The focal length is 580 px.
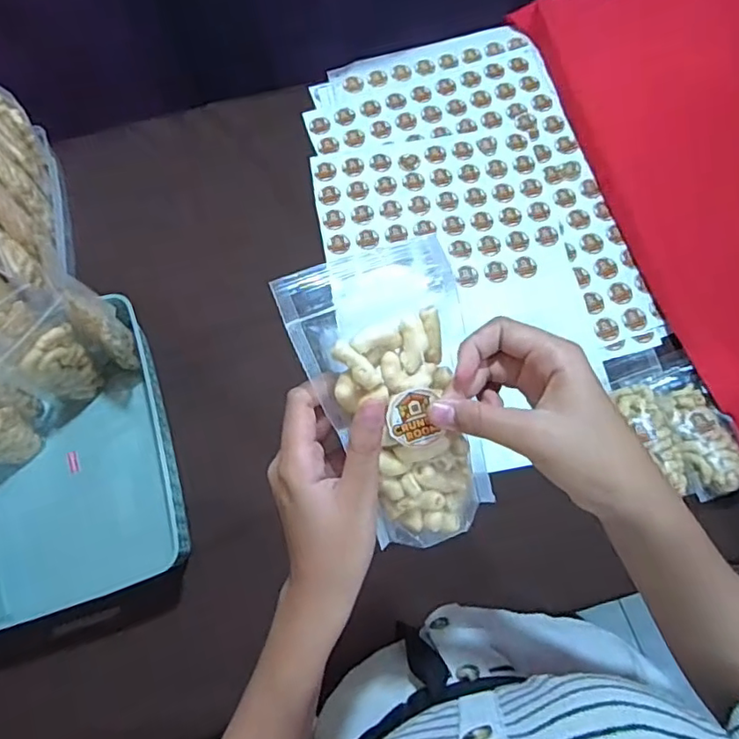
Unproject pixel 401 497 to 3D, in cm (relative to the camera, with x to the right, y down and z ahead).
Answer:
(1.8, 7.3, 32.8)

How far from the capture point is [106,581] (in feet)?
2.099

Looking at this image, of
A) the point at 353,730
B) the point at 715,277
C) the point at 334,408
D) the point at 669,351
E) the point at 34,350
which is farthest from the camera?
the point at 715,277

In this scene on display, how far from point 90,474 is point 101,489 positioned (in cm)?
2.2

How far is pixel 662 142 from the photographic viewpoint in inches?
39.47

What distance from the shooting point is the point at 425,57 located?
87.9 centimetres

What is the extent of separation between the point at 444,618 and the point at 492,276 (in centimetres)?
42.6

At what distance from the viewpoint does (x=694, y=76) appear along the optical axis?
0.937 m

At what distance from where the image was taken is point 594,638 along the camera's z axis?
1.613ft

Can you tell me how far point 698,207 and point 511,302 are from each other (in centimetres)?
48.3

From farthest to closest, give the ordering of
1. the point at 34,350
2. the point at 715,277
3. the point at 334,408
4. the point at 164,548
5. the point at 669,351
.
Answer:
the point at 715,277 → the point at 669,351 → the point at 164,548 → the point at 34,350 → the point at 334,408

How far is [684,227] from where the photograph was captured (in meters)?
1.000

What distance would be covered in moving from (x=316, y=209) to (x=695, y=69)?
0.664m

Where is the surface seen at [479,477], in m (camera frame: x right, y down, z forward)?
(0.069, 0.067, 0.362)

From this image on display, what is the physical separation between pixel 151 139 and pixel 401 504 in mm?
739

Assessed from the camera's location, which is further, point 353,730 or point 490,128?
point 490,128

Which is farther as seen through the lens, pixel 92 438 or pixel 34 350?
pixel 92 438

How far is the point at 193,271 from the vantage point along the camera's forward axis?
905 millimetres

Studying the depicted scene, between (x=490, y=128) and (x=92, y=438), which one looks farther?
(x=490, y=128)

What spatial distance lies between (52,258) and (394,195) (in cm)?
43.6

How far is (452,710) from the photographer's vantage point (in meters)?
0.373

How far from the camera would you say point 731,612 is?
31.0cm

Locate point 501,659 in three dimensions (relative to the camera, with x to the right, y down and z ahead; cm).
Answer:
(10.0, 22.0, 43.6)
